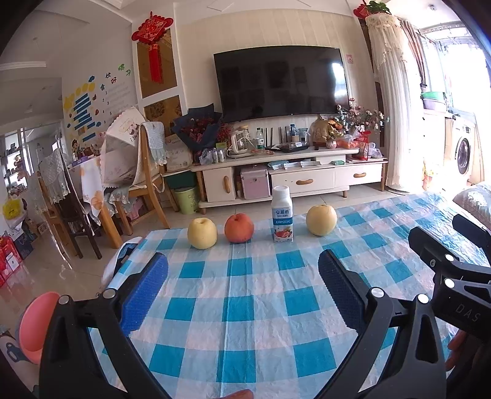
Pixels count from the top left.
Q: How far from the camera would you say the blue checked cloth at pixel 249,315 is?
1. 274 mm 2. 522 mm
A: 1
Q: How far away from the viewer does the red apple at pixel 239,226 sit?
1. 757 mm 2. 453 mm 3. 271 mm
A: 2
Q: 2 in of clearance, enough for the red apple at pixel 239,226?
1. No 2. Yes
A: 1
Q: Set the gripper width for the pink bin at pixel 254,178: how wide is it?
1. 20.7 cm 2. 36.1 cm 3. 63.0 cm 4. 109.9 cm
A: 1
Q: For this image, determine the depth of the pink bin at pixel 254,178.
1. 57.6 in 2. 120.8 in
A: 1
